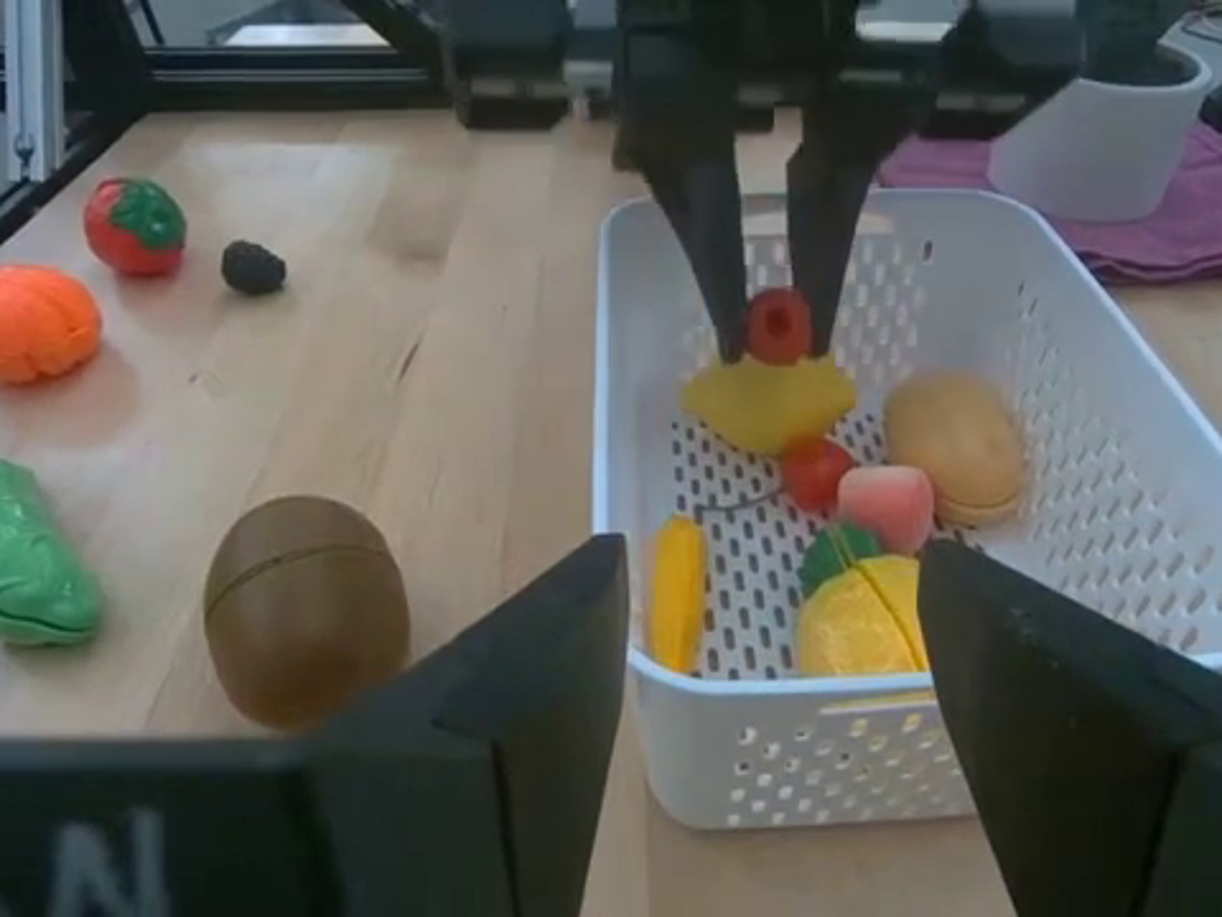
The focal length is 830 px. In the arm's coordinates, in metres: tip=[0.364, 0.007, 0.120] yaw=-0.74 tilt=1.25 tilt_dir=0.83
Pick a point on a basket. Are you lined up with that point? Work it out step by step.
Basket: pixel (1146, 531)
Spot straight below the gripper: below the picture
Error right in the picture ≈ 0.115 m
Error up in the picture ≈ 0.087 m
Picture right, in the arm's axes = (cos(yaw), sin(yaw)) = (cos(-0.74), sin(-0.74)) = (0.738, -0.674)
Picture up, in the arm's axes = (-sin(yaw), cos(yaw)) = (0.674, 0.738)
Move = error right * picture right + error up * picture up = 0.115 * (0.738, -0.674) + 0.087 * (0.674, 0.738) = (0.144, -0.013) m
Target = tip + move = (0.364, 0.007) + (0.144, -0.013) = (0.508, -0.006) m
Distance to move = sqrt(0.144^2 + (-0.013)^2) = 0.145 m
Lined up (within 0.02 m)? 0.145 >= 0.02, so no
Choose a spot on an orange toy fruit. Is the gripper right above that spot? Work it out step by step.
Orange toy fruit: pixel (21, 327)
Spot straight below the gripper: below the picture
Error right in the picture ≈ -0.278 m
Error up in the picture ≈ 0.213 m
Picture right, in the arm's axes = (cos(yaw), sin(yaw)) = (cos(-0.74), sin(-0.74)) = (0.738, -0.674)
Picture up, in the arm's axes = (-sin(yaw), cos(yaw)) = (0.674, 0.738)
Move = error right * picture right + error up * picture up = -0.278 * (0.738, -0.674) + 0.213 * (0.674, 0.738) = (-0.062, 0.345) m
Target = tip + move = (0.364, 0.007) + (-0.062, 0.345) = (0.302, 0.352) m
Distance to move = sqrt((-0.062)^2 + 0.345^2) = 0.351 m
Lined up (within 0.02 m)? 0.351 >= 0.02, so no
